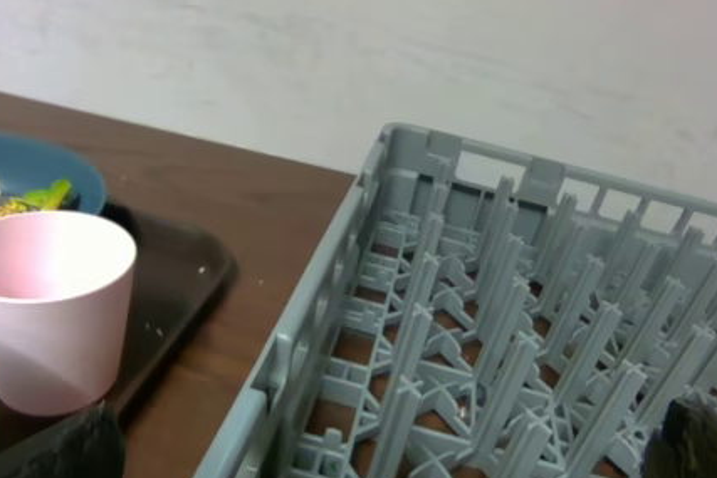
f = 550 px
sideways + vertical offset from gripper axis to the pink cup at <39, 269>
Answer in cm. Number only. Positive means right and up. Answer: -17.8, -5.4
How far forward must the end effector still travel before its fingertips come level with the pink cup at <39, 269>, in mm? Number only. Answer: 179
